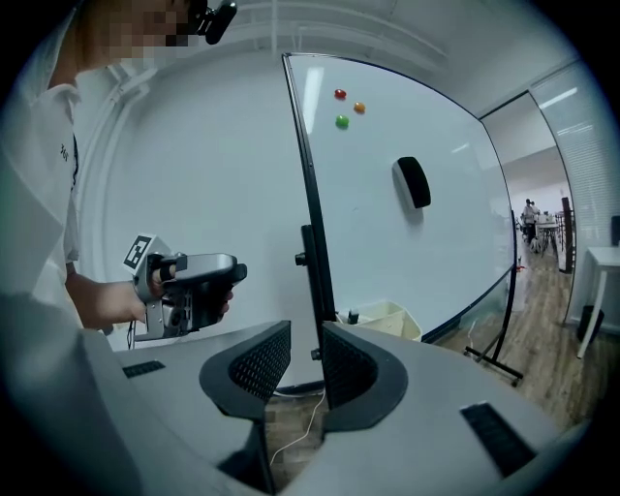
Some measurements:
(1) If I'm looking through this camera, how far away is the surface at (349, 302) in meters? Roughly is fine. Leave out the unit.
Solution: 0.26
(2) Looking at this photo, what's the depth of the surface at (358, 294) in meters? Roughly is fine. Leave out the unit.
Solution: 0.27
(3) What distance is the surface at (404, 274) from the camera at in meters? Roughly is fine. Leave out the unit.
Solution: 0.27
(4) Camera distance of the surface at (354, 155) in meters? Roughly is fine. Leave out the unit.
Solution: 0.25
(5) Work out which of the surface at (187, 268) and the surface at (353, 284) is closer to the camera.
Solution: surface at (187, 268)
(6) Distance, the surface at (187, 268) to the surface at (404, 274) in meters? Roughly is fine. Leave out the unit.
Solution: 0.37
